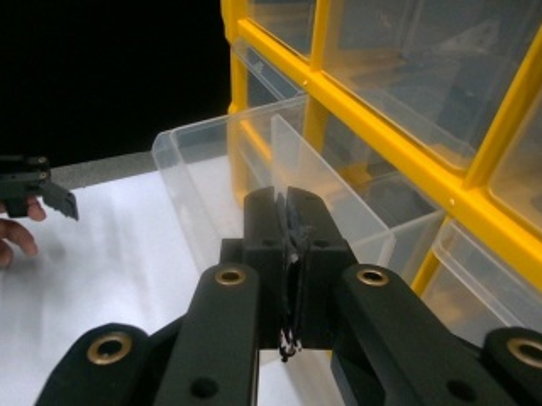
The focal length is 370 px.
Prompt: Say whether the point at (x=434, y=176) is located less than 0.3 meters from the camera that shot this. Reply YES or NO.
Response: YES

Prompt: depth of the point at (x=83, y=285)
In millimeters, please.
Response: about 356 millimeters

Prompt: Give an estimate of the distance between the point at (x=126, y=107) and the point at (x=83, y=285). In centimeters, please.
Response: about 98 centimeters

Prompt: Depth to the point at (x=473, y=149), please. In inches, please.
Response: about 6 inches

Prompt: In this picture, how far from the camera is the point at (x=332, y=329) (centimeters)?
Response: about 8 centimeters

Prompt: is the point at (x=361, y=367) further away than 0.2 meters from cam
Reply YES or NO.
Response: NO

